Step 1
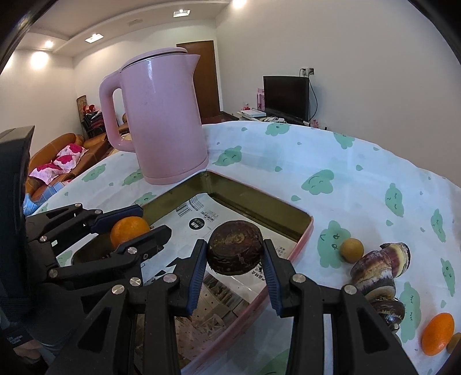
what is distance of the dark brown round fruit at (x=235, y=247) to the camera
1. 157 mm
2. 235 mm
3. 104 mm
3. 104 mm

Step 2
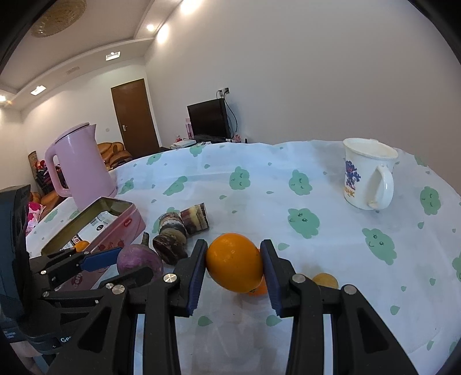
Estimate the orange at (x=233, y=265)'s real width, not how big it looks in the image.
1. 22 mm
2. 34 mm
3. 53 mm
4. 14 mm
2. 34 mm

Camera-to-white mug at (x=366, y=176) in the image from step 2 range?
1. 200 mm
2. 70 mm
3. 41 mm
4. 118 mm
1. 200 mm

